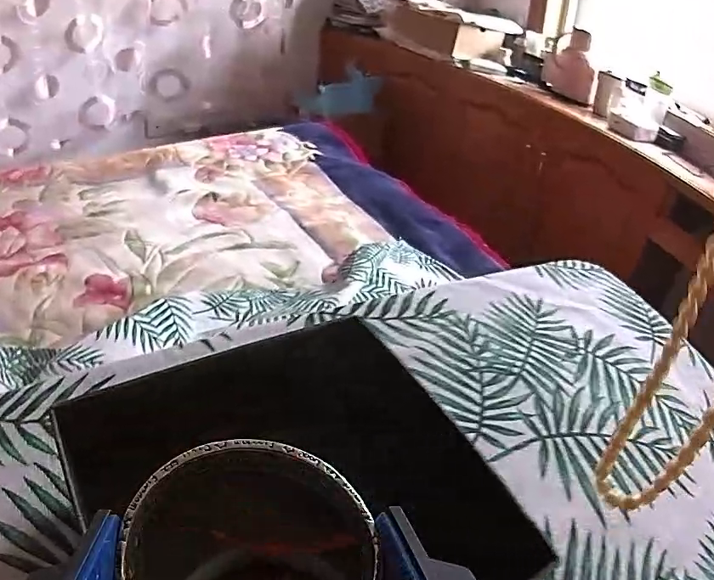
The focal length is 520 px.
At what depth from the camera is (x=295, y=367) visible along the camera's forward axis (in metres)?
0.205

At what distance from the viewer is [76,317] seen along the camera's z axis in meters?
0.669

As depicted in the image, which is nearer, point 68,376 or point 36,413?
point 36,413

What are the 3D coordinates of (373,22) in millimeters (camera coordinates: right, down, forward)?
(112, -1063, 1886)

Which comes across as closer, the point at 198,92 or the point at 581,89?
the point at 581,89

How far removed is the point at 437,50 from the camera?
5.380ft

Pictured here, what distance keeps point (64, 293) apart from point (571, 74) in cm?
153.1

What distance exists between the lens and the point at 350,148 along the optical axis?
1.386m

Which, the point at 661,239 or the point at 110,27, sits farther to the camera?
the point at 110,27

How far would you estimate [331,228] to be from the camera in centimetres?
99.6

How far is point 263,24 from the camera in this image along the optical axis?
187.1cm

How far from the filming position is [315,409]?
21.7 cm

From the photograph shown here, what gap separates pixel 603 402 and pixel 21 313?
2.432 feet

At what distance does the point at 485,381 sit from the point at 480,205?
55.79 inches

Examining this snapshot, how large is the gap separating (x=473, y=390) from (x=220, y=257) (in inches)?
25.93

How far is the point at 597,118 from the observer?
4.509 feet

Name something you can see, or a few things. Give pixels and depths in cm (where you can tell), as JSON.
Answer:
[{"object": "silver cuff bangle", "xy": [242, 453]}, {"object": "wooden cabinet", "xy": [548, 173], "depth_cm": 140.3}, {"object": "open black box", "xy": [337, 387], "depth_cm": 21.8}]

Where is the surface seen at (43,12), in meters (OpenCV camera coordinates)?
(-0.983, -1.024, 1.383)
